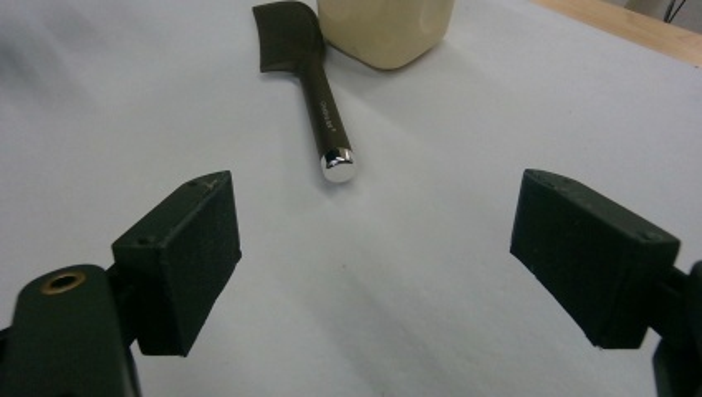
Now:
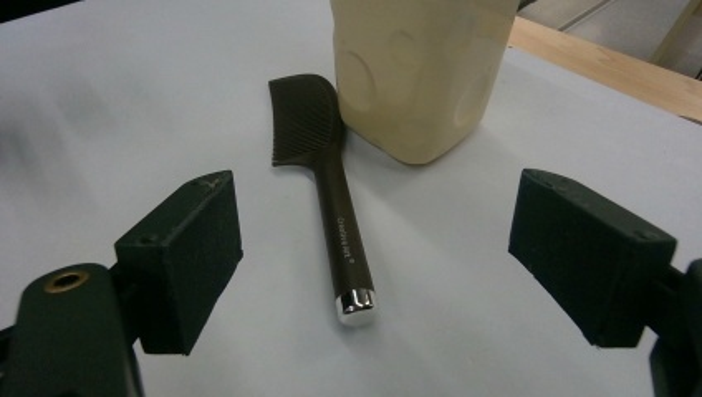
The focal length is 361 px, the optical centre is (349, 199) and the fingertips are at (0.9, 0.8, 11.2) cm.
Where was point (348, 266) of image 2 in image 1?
[330, 134]
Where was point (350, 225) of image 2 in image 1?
[331, 107]
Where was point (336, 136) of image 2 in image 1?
[318, 48]
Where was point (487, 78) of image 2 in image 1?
out of view
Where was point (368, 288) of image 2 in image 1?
[348, 149]
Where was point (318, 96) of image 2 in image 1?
[299, 17]
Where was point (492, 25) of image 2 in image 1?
out of view
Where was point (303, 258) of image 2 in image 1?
[291, 140]
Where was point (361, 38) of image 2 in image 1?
out of view
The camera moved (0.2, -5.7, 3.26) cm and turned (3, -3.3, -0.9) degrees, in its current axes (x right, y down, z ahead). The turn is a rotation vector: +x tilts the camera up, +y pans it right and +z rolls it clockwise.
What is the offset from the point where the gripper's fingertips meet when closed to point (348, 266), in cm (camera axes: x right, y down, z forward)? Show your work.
In image 1: (330, 134)
Lens distortion: small
With the camera's turn undone = (330, 134) rotated by (-3, 3.3, 0.9) degrees = (352, 153)
Parallax in y = 153 − 266 = -113 px
Pixels from centre = 153 − 199 = -46 px
Depth = (focal length × move down − pixels from centre × move ahead) ÷ parallax = (361 × (-5.7) − (-46) × 3.26) ÷ (-113) = (-2057.7 − (-149.96)) ÷ (-113) = -1907.74 ÷ (-113) = 16.9 cm
Right of the camera = (x − centre x) × depth ÷ focal length = (348 − 349) × 16.9 ÷ 361 = 0.0 cm
Down from the camera = (y − centre y) × depth ÷ focal length = (266 − 199) × 16.9 ÷ 361 = 3.1 cm
From the fingertips = (right, down, depth) − fingertips = (0.0, 3.1, 16.9) − (0.9, 0.8, 11.2) = (-0.9, 2.3, 5.7) cm
Is that point where the fingertips would close? no
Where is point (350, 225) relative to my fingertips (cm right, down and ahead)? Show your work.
In image 1: (331, 107)
Lens distortion: small
With the camera's turn undone = (331, 107) rotated by (-3, 3.3, 0.9) degrees = (353, 127)
Parallax in y = 127 − 225 = -98 px
Pixels from centre = 127 − 199 = -72 px
Depth = (focal length × move down − pixels from centre × move ahead) ÷ parallax = (361 × (-5.7) − (-72) × 3.26) ÷ (-98) = (-2057.7 − (-234.72)) ÷ (-98) = -1822.98 ÷ (-98) = 18.6 cm
Right of the camera = (x − centre x) × depth ÷ focal length = (350 − 349) × 18.6 ÷ 361 = 0.1 cm
Down from the camera = (y − centre y) × depth ÷ focal length = (225 − 199) × 18.6 ÷ 361 = 1.3 cm
From the fingertips = (right, down, depth) − fingertips = (0.1, 1.3, 18.6) − (0.9, 0.8, 11.2) = (-0.8, 0.5, 7.4) cm
Is that point where the fingertips would close? no
